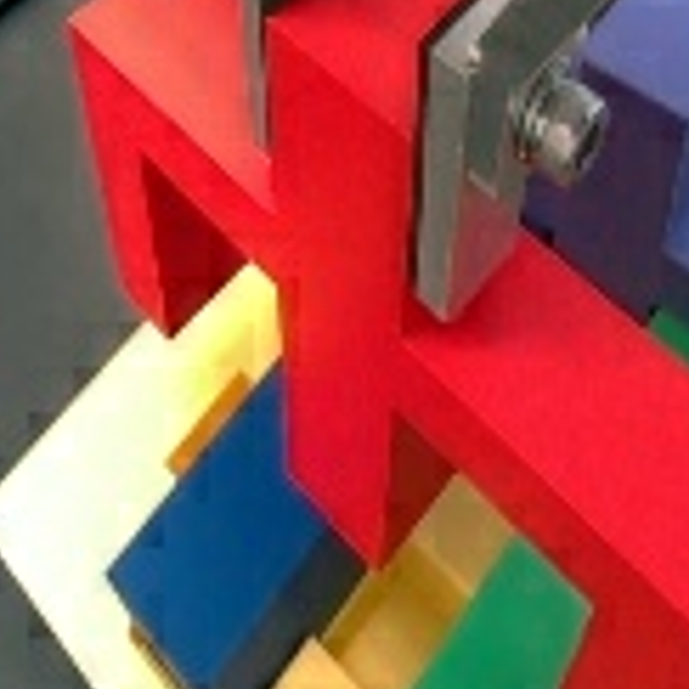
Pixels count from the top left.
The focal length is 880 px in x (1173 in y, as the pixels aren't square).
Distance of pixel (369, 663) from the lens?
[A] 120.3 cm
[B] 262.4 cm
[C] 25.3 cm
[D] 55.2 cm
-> C
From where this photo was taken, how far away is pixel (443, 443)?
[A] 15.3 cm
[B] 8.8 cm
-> A
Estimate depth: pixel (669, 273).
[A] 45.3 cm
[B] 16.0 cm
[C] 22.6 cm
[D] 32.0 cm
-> C
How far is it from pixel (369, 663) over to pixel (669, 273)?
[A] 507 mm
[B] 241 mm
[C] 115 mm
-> C
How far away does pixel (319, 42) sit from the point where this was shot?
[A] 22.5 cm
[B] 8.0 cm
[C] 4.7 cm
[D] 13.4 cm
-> D
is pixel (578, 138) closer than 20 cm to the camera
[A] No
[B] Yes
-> B
